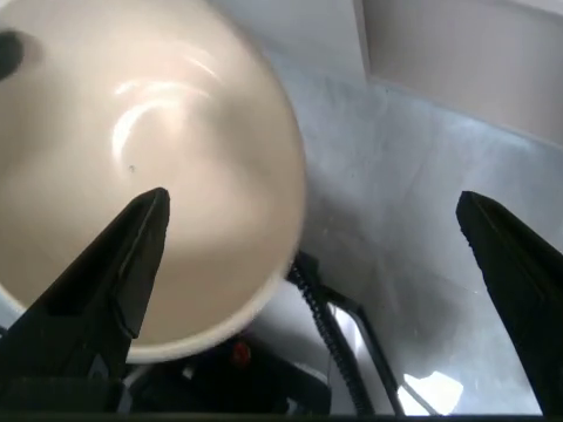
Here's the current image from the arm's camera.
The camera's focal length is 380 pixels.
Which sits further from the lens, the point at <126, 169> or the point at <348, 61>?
The point at <348, 61>.

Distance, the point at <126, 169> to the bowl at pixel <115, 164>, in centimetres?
0.6cm.

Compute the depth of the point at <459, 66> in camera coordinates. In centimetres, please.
58.4cm.

